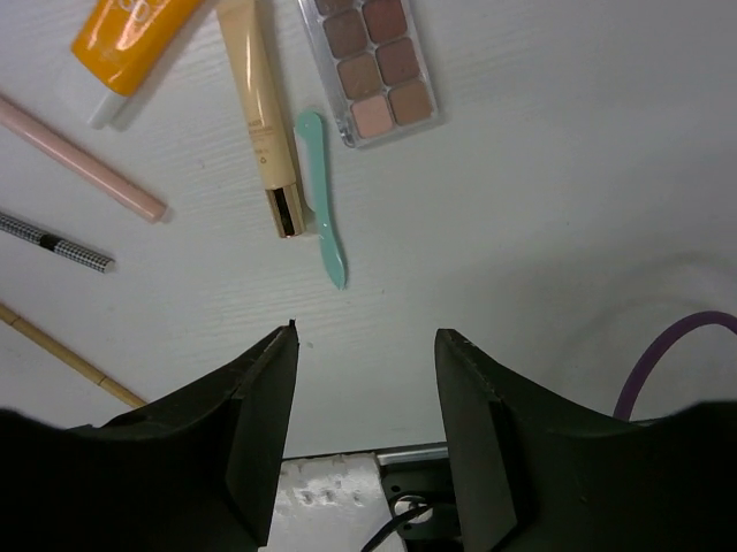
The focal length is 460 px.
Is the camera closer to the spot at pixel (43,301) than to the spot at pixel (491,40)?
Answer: No
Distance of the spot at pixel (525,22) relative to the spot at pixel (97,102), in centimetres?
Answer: 22.5
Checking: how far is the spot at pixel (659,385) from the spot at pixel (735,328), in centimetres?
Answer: 5.3
